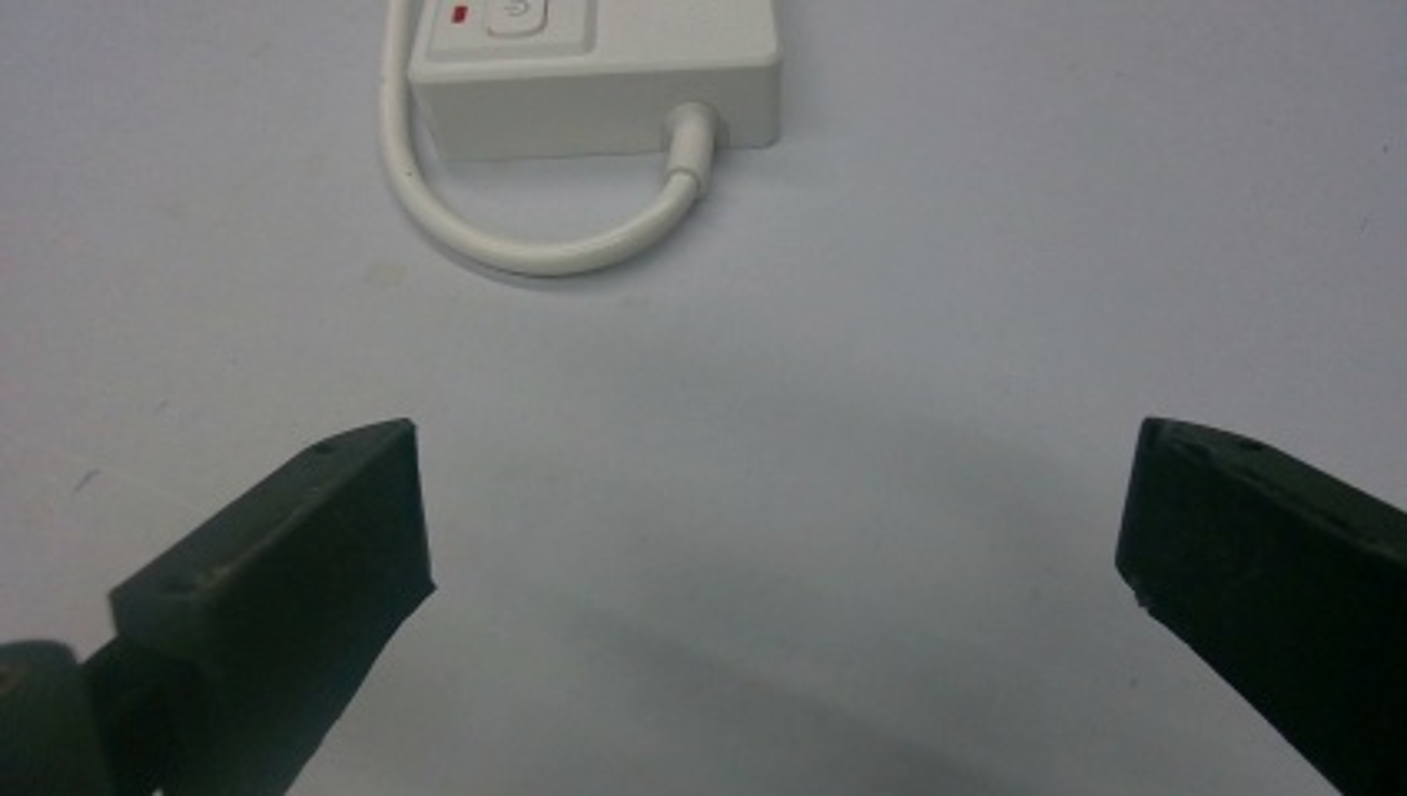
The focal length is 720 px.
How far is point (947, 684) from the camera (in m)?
0.120
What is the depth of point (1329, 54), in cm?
19.3
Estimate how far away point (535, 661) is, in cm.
12.3
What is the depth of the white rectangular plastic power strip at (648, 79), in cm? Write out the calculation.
True span ≈ 8.4 cm
Edge pixels: (409, 79), (778, 79)
Apparent span = 778 - 409 = 369 px
Depth = focal length × true span / apparent span = 720 × 8.4 / 369 = 16.4 cm
